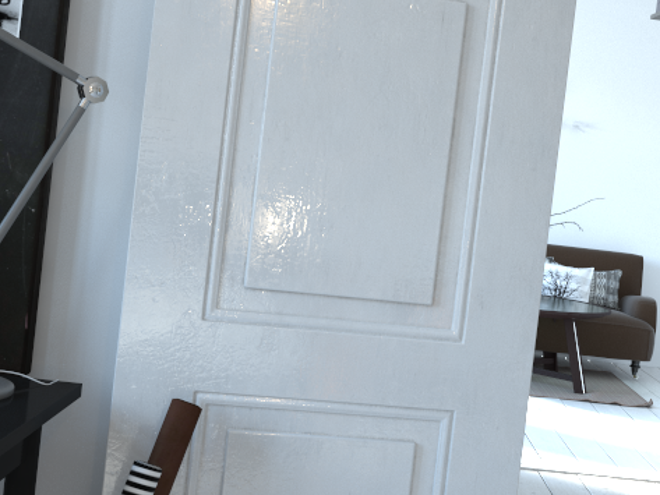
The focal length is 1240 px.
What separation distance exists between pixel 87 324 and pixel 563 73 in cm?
90

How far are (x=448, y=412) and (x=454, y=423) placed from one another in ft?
0.07

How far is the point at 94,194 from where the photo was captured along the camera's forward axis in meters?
2.11

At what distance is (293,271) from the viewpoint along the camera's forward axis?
197cm

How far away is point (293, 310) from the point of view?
1.98m

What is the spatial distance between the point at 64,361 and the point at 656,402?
5.84 meters

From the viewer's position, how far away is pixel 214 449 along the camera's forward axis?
1.98m

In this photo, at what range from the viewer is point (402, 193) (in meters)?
1.98

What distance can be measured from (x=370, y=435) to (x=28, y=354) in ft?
1.91

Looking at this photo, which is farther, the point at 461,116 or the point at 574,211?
the point at 574,211

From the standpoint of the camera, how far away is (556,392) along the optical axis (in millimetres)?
7352

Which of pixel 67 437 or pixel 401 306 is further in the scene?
pixel 67 437

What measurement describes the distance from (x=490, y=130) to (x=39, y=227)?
0.75 metres

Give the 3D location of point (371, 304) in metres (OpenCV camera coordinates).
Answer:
(0.07, 0.09, 2.00)

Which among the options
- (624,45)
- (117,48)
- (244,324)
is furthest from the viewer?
(624,45)

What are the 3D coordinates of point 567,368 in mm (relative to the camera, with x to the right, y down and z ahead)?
(1642, 843, 8465)

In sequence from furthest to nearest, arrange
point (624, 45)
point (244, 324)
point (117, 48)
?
point (624, 45) → point (117, 48) → point (244, 324)

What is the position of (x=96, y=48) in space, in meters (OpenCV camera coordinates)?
(-0.38, -0.33, 2.10)

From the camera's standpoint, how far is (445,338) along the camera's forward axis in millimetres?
2011

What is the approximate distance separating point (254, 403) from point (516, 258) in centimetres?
48

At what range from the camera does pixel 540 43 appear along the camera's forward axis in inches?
78.5

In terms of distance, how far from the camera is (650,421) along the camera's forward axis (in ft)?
21.9

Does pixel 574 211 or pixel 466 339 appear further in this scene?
pixel 574 211
